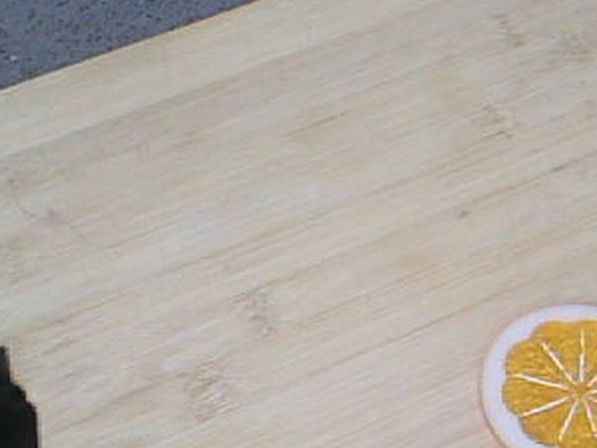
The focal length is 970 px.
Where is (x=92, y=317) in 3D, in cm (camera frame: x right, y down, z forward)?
(-6.7, 3.1, 33.0)

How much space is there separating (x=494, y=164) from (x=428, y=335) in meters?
0.071

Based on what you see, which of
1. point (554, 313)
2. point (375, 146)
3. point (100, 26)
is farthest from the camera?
point (100, 26)

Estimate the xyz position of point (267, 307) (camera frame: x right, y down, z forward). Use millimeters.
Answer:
(-10, 27, 321)

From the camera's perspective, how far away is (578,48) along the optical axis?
362 mm

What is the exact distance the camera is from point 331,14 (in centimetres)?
39.1

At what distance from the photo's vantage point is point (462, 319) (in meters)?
0.307

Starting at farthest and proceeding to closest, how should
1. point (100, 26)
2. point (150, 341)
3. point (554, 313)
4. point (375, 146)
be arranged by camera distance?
1. point (100, 26)
2. point (375, 146)
3. point (150, 341)
4. point (554, 313)

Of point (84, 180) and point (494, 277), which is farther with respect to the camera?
point (84, 180)

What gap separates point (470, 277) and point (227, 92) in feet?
0.406

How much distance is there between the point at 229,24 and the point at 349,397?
17.0 centimetres

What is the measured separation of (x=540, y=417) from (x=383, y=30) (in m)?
0.171

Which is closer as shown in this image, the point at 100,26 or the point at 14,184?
the point at 14,184

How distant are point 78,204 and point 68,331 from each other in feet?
0.168

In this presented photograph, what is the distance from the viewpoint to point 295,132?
1.182 feet

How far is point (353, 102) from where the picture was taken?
1.194 feet

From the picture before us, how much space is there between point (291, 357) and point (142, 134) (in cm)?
11.2

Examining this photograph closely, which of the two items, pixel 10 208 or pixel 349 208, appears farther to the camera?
pixel 10 208

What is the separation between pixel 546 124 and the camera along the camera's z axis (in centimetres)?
34.4

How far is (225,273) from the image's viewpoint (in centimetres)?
33.1

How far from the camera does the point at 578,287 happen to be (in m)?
0.306

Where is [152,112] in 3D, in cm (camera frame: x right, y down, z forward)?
(-5.5, -4.2, 37.7)

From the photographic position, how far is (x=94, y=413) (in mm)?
310
